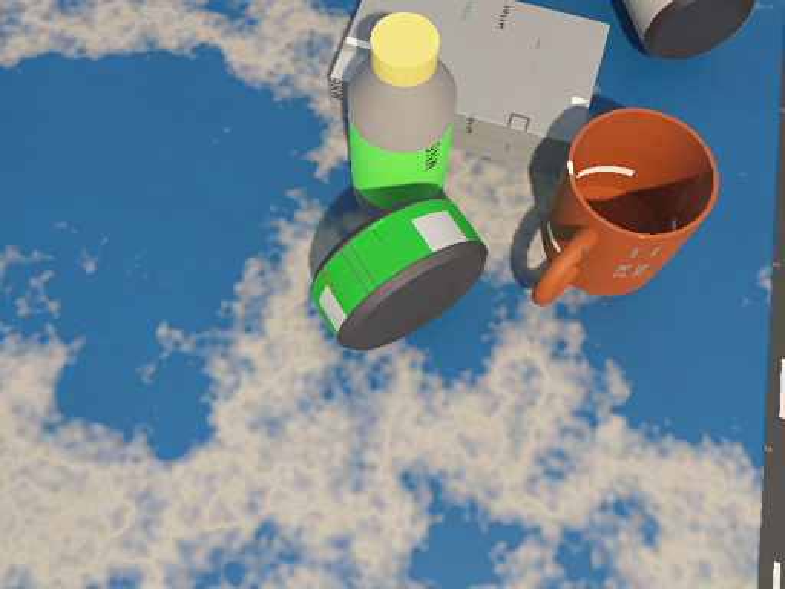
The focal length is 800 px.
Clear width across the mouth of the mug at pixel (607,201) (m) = 0.07
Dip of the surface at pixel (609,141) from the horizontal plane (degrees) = 89
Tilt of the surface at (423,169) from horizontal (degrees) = 90
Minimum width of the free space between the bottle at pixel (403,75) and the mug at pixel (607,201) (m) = 0.06
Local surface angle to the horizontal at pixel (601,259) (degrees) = 89
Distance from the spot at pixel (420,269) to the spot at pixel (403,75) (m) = 0.08
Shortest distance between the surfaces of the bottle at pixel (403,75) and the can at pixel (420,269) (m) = 0.02
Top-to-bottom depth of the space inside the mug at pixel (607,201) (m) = 0.07
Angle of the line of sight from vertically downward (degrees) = 22
